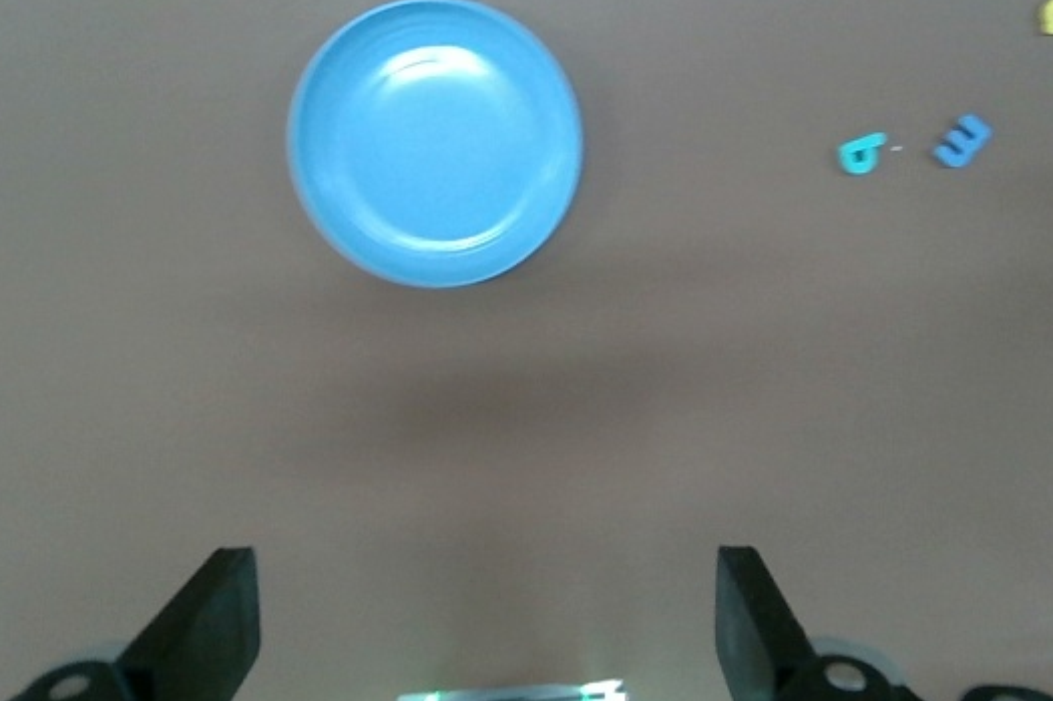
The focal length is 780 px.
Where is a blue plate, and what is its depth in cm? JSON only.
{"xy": [437, 129], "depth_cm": 54.8}
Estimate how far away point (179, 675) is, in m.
0.118
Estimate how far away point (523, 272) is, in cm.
58.2
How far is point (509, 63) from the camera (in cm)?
53.6
